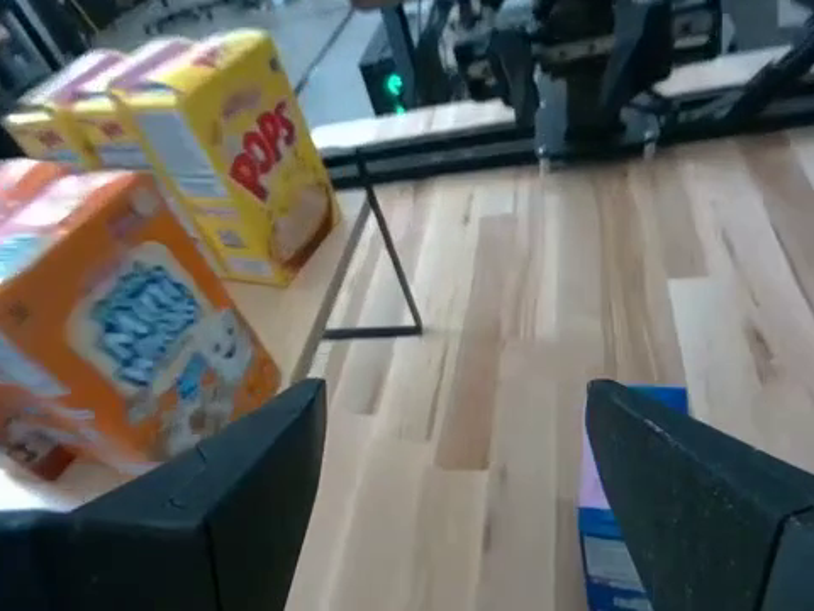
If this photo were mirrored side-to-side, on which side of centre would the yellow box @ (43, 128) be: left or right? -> right
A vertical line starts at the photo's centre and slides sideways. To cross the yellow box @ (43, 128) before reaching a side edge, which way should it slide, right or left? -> left
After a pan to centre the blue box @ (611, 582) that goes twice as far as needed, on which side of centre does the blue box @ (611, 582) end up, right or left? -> left
